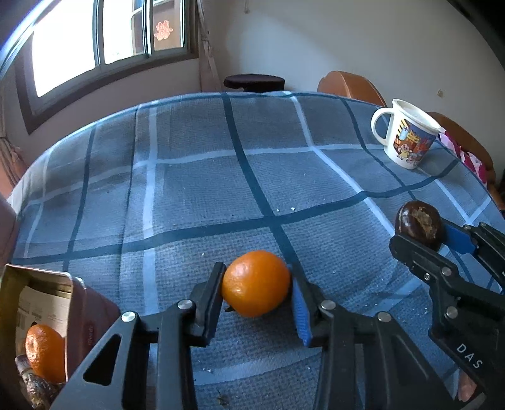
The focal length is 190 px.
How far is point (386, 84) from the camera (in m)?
1.469
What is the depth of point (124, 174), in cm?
18.6
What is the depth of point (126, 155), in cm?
19.7
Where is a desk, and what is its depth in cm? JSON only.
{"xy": [202, 196], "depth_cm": 17.4}
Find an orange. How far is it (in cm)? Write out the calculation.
Position in the image: (255, 283)
Edge pixels: (233, 260), (278, 305)
Size in pixels = √((278 - 233)² + (305 - 260)²) = 64 px
Actual size ≈ 3.4 cm
Depth = focal length × actual size / size in pixels = 190 × 3.4 / 64 = 10.1 cm
